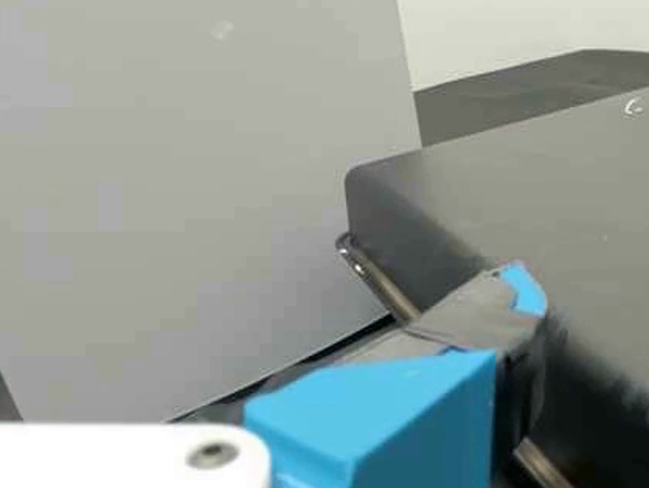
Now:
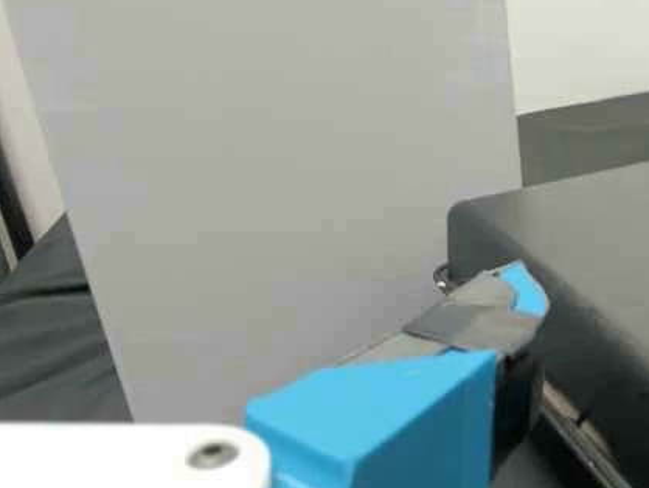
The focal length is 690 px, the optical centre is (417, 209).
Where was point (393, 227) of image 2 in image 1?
[292, 200]
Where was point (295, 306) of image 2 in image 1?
[194, 289]
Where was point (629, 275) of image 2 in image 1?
[514, 224]
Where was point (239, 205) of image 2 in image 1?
[121, 188]
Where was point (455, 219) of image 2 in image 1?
[353, 186]
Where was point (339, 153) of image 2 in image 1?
[226, 126]
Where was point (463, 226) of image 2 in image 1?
[362, 193]
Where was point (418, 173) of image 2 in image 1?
[313, 143]
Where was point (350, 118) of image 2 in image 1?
[234, 90]
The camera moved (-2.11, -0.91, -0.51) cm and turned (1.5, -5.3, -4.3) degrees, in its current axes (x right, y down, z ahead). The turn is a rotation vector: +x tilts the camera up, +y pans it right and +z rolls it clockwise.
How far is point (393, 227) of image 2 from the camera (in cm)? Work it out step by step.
Same point in image 1: (292, 200)
Lens distortion: small
Corrected for the turn = (292, 200) rotated by (-1.5, 5.3, 4.3) degrees = (357, 211)
Shift in x = 357 − 393 = -36 px
Pixels from centre = 357 − 417 = -60 px
Depth = (focal length × move right − pixels from centre × move ahead) / shift = (690 × (-2.11) − (-60) × (-0.51)) / (-36) = (-1455.9 − 30.6) / (-36) = -1486.5 / (-36) = 41.3 cm
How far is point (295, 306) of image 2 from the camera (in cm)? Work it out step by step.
Same point in image 1: (194, 289)
Lens distortion: small
Corrected for the turn = (194, 289) rotated by (-1.5, 5.3, 4.3) degrees = (256, 291)
Shift in x = 256 − 295 = -39 px
Pixels from centre = 256 − 417 = -161 px
Depth = (focal length × move right − pixels from centre × move ahead) / shift = (690 × (-2.11) − (-161) × (-0.51)) / (-39) = (-1455.9 − 82.11) / (-39) = -1538.01 / (-39) = 39.4 cm
